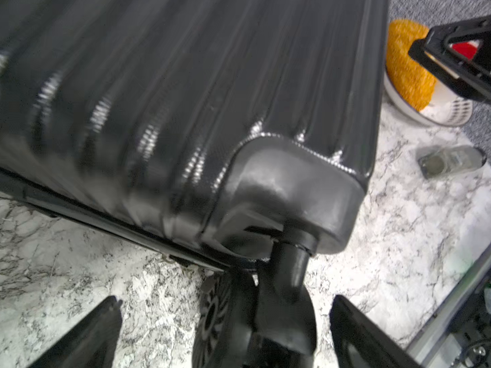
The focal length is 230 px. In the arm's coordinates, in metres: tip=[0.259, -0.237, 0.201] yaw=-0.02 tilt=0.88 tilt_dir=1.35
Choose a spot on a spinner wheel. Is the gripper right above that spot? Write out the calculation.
Spinner wheel: at (219, 325)
Going straight down, the gripper lands at: (219, 305)
Offset right in the picture ≈ 0.000 m
Offset up in the picture ≈ -0.007 m
Picture right, in the arm's axes = (cos(yaw), sin(yaw)) = (cos(-0.02), sin(-0.02)) = (1.000, -0.020)
Picture up, in the arm's axes = (-sin(yaw), cos(yaw)) = (0.020, 1.000)
Move = offset right · picture right + offset up · picture up = 0.000 · (1.000, -0.020) + (-0.007) · (0.020, 1.000) = (0.000, -0.007) m
Goal = tip + move = (0.259, -0.237) + (0.000, -0.007) = (0.259, -0.244) m
Distance to move = √(0.000² + (-0.007)²) = 0.007 m
Lined up (within 0.02 m)? 0.007 < 0.02, so yes
